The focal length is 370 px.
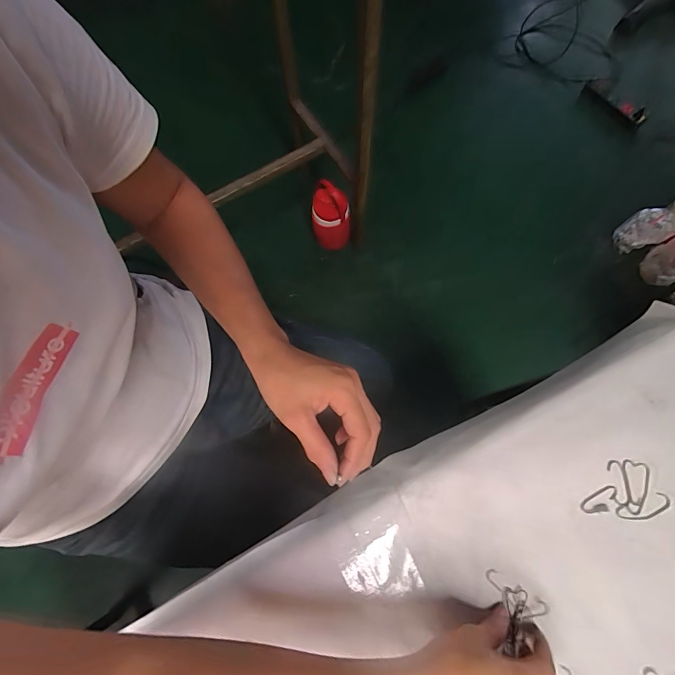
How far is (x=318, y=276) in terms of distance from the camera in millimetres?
1347

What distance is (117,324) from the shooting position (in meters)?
0.272

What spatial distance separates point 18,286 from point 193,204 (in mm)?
184

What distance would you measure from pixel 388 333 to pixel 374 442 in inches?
40.91

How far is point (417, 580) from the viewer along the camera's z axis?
35.9 cm

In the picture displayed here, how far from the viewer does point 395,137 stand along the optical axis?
142.1 centimetres

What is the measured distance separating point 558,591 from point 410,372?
0.991 m

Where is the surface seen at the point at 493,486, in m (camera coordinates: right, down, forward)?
(0.156, 0.149, 0.368)

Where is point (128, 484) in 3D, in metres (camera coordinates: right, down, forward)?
(-0.214, 0.151, 0.378)

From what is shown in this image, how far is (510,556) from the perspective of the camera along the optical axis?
0.359 metres

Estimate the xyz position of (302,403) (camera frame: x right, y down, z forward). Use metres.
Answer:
(-0.027, 0.050, 0.280)

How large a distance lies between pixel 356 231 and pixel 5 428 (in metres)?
1.198

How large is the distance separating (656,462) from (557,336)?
91.5 centimetres

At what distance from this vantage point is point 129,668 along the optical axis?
238 millimetres

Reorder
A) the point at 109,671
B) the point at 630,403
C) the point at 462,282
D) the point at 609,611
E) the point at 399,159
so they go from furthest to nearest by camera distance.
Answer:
the point at 399,159 > the point at 462,282 > the point at 630,403 > the point at 609,611 > the point at 109,671

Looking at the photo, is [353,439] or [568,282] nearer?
[353,439]

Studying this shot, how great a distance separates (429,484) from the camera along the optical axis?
1.227ft

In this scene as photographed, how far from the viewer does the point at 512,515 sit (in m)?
0.365

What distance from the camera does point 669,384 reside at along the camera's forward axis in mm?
390

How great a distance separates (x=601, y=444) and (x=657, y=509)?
0.074 meters

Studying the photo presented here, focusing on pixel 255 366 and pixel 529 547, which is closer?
pixel 255 366

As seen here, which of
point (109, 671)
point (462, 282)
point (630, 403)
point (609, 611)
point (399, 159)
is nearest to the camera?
point (109, 671)

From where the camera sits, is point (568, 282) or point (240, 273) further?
point (568, 282)
